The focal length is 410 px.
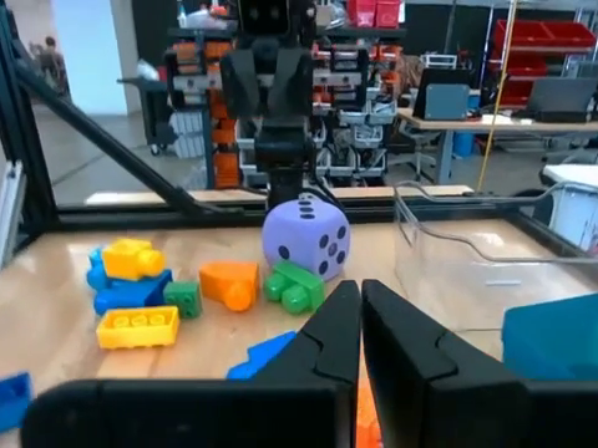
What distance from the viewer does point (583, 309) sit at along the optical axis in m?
0.324

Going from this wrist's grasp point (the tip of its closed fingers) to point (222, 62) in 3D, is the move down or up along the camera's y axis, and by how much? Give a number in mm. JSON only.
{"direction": "up", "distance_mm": 157}

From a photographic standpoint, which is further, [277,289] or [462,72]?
[462,72]

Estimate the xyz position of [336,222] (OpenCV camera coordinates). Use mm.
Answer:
(44, -2, 459)

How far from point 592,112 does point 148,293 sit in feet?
9.109

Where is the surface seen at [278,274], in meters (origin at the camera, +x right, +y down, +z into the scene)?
(-0.022, 0.055, 0.439)

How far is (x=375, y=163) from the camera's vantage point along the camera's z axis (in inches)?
89.85

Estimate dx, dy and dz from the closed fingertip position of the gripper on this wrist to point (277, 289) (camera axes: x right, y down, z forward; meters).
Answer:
(-0.039, 0.050, 0.318)

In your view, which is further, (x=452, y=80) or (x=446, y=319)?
(x=452, y=80)

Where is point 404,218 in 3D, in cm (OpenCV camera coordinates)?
(11.2, -0.6, 42.2)

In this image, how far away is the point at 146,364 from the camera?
13.85 inches

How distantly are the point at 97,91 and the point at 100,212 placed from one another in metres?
4.863

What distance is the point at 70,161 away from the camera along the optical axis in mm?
3854

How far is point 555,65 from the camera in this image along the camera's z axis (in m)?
4.234

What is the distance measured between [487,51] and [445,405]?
5059mm

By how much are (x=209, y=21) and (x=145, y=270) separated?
2.406 metres

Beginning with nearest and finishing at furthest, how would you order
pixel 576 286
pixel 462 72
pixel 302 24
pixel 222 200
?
pixel 302 24
pixel 576 286
pixel 222 200
pixel 462 72

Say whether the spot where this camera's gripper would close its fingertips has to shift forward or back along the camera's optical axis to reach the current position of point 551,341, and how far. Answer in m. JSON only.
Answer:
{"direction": "forward", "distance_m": 0.213}

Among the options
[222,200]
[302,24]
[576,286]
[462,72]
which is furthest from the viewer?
[462,72]

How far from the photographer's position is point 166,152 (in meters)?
3.905

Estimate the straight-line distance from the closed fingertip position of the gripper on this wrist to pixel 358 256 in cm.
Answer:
43.2

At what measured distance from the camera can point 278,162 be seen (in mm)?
594

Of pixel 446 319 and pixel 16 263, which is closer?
pixel 446 319

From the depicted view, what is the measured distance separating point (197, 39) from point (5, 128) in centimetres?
206.2

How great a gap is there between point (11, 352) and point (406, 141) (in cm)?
406.9

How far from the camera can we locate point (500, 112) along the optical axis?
7.434 ft

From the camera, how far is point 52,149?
425.0cm
